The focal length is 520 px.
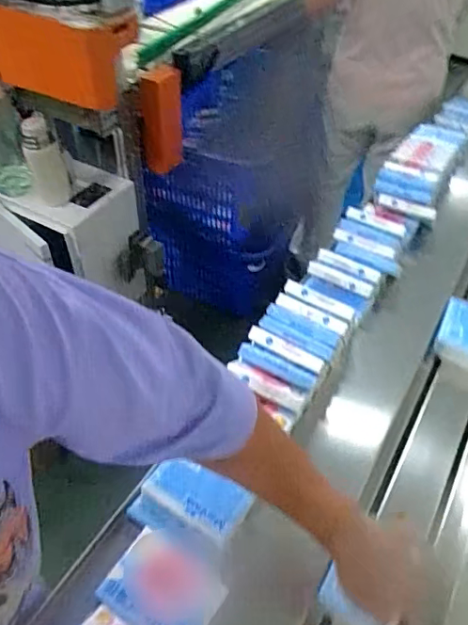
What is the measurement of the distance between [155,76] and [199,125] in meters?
0.700

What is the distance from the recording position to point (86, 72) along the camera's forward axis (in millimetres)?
1012

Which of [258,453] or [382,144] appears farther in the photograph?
[382,144]

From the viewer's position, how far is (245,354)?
758 mm

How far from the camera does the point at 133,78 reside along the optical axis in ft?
3.904

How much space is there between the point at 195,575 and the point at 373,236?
0.675 metres

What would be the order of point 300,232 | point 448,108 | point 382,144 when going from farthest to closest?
point 300,232, point 382,144, point 448,108

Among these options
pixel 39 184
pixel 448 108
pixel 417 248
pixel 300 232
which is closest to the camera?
pixel 417 248

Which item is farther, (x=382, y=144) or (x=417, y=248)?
(x=382, y=144)

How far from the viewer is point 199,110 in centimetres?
184.4

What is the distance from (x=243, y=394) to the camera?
0.453 meters

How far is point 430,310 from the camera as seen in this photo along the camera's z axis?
3.057 feet

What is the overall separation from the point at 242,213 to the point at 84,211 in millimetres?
490

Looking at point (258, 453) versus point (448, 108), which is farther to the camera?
point (448, 108)

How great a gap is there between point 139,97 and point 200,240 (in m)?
0.522

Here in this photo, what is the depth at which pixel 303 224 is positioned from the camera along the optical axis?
210.4cm

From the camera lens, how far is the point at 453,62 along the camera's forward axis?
222.8 cm

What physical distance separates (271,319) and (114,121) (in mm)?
697

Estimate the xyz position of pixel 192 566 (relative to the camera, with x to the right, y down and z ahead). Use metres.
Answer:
(-0.046, 0.280, 0.581)

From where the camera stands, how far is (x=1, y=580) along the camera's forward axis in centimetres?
33.3

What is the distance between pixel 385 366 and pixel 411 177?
423mm

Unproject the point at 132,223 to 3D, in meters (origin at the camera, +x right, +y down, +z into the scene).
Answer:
(-0.266, -0.234, 1.369)

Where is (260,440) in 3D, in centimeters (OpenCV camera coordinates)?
(2.5, 11.9, 48.7)
